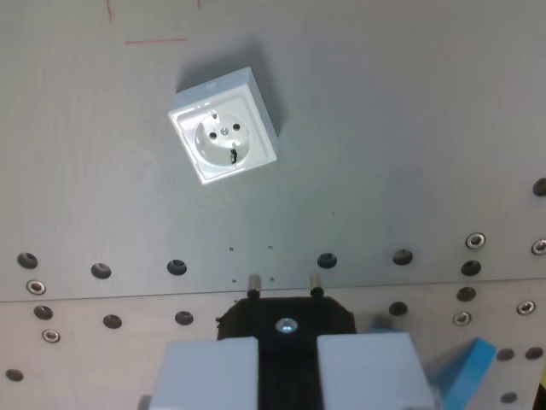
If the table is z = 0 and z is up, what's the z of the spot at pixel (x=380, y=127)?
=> Its height is 0.0 centimeters.
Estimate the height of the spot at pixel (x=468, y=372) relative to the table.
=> It's 1.9 centimeters up.
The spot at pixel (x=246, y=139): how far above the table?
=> It's 4.1 centimeters up.
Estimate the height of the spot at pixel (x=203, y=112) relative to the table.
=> It's 4.8 centimeters up.
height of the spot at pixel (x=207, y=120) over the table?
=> Its height is 4.4 centimeters.
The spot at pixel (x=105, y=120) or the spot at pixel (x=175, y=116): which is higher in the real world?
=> The spot at pixel (x=175, y=116) is higher.
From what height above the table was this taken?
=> The camera is at 40.2 centimeters.
